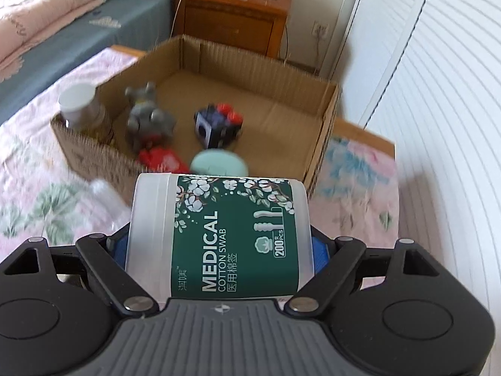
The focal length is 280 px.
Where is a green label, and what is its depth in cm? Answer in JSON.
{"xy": [234, 237], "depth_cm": 10.5}
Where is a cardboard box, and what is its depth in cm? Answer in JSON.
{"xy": [286, 107], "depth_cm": 39.8}
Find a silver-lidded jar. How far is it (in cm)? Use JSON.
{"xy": [84, 114], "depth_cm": 23.2}
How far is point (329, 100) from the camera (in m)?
0.366
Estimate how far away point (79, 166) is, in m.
0.272
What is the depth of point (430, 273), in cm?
6.3
